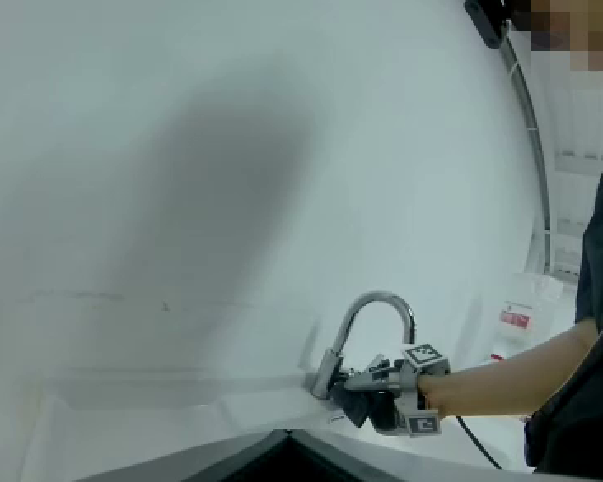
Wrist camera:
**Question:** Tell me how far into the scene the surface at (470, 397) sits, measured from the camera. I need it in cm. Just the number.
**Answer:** 28.1

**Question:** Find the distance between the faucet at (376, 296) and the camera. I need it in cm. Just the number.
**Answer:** 46.4

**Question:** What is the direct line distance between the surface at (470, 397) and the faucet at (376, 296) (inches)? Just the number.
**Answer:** 9.5

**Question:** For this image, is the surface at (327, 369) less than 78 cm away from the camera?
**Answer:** Yep

